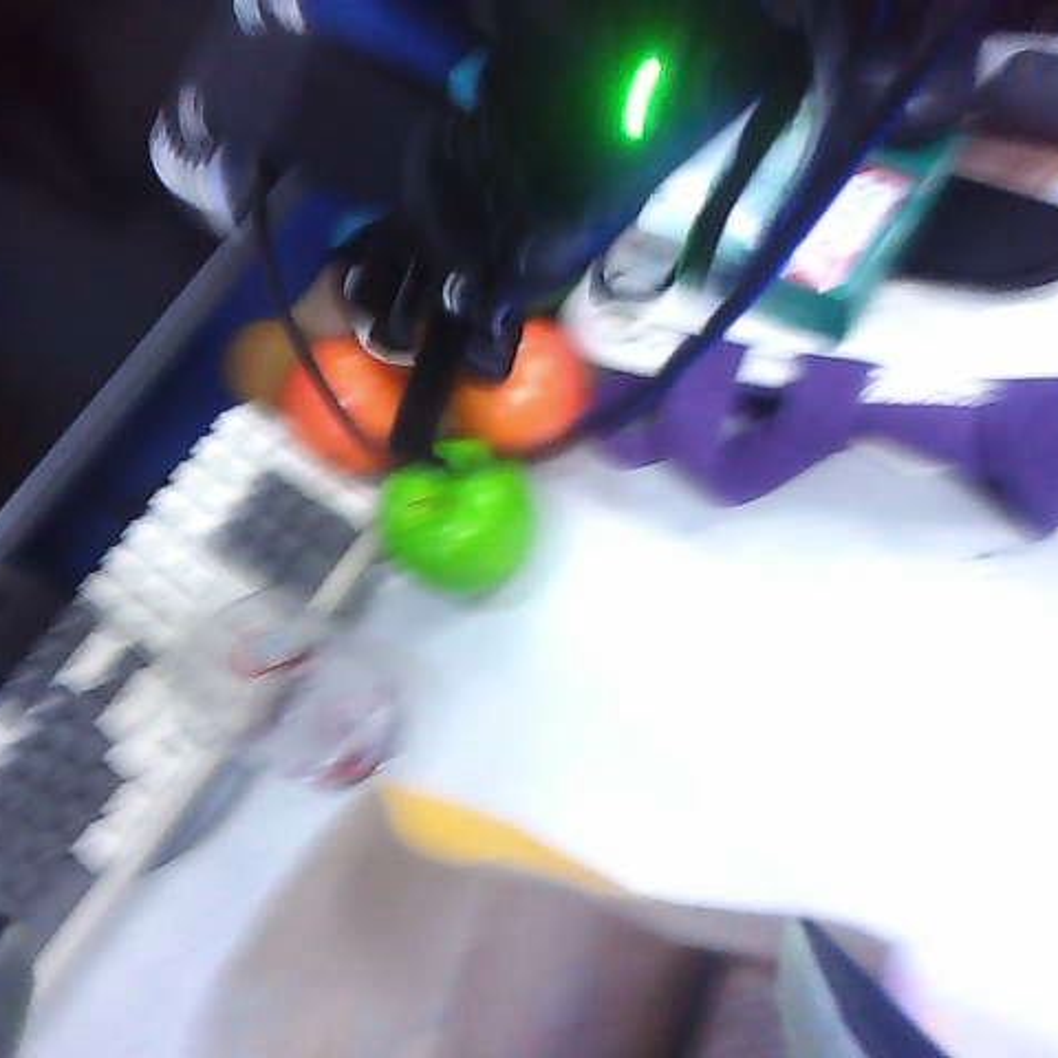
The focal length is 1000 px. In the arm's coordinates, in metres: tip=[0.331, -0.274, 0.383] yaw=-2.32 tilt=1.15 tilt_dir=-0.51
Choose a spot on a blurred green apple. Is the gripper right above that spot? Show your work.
Blurred green apple: pixel (461, 519)
Spot straight below the gripper: below the image
Error right in the image: about -0.148 m
Error up in the image: about 0.254 m
Image right, in the arm's axes = (cos(yaw), sin(yaw)) = (cos(-2.32), sin(-2.32)) = (-0.681, -0.732)
Image up, in the arm's axes = (-sin(yaw), cos(yaw)) = (0.732, -0.681)
Move = error right * image right + error up * image up = -0.148 * (-0.681, -0.732) + 0.254 * (0.732, -0.681) = (0.287, -0.065) m
Goal = tip + move = (0.331, -0.274) + (0.287, -0.065) = (0.618, -0.339) m
Length of the move = sqrt(0.287^2 + (-0.065)^2) = 0.294 m
Lined up (within 0.02 m)? 0.294 >= 0.02, so no
